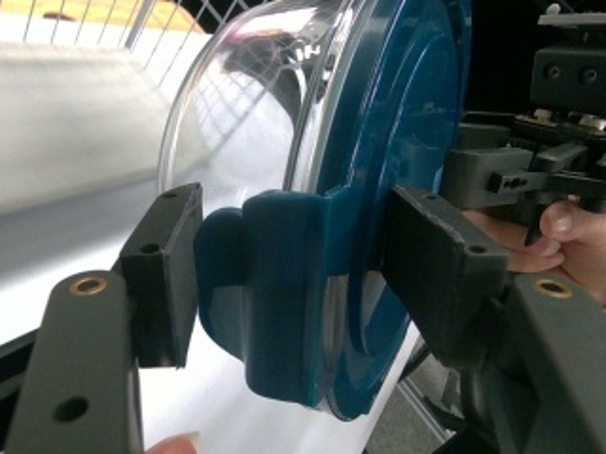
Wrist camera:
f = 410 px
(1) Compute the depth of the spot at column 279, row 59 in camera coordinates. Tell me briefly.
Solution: Looks like 11.4 cm.
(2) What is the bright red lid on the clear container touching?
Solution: The lid is teal, not red; it's against the container's rim.
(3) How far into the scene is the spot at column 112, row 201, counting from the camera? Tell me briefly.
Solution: Somewhere near 32.2 cm.
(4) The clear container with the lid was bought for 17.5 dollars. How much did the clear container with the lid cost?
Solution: The clear container with the lid cost 17.5 dollars.
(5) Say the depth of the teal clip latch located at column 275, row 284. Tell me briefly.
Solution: I'd estimate 9.4 cm.
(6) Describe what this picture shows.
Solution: A gripper's dark jaws are on either side of the edge of a clear container with a teal lid, with a white surface and wire mesh behind it and a person's hand at the right.
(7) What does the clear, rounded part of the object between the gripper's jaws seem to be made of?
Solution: Clear plastic or glass
